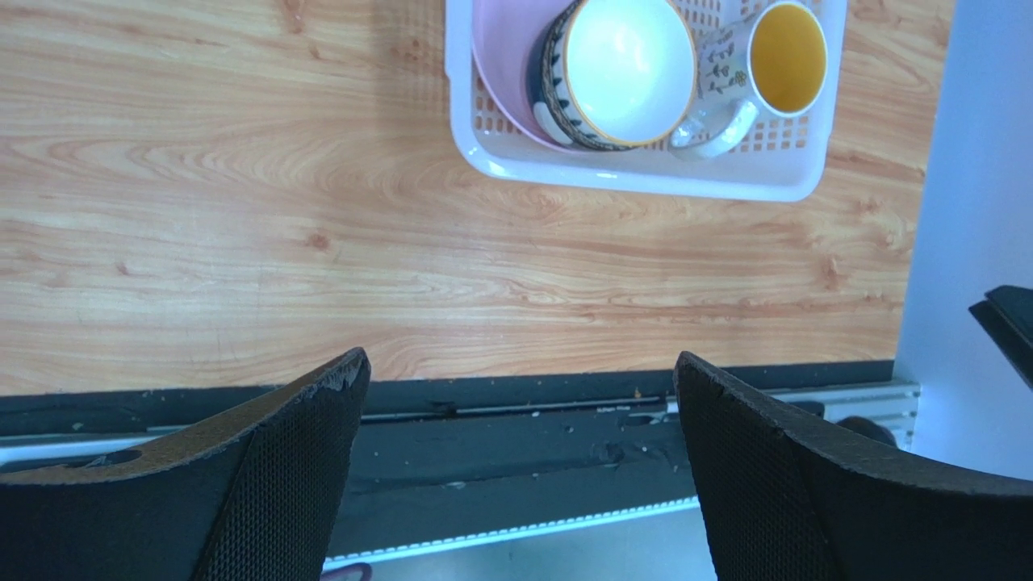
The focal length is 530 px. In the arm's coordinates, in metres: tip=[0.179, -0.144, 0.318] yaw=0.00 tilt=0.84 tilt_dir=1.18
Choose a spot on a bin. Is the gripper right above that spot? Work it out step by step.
Bin: pixel (630, 181)
Going straight down, the gripper lands at: (372, 276)
Gap right in the image ≈ 0.174 m
Gap up in the image ≈ 0.077 m
Image right, in the arm's axes = (cos(yaw), sin(yaw)) = (cos(0.00), sin(0.00)) = (1.000, 0.000)
Image up, in the arm's axes = (-sin(yaw), cos(yaw)) = (0.000, 1.000)
Move = gap right × image right + gap up × image up = 0.174 × (1.000, 0.000) + 0.077 × (0.000, 1.000) = (0.174, 0.077) m
Target = tip + move = (0.179, -0.144) + (0.174, 0.077) = (0.353, -0.067) m
Distance to move = √(0.174² + 0.077²) = 0.190 m
Lined up (within 0.02 m)? 0.190 ≥ 0.02, so no
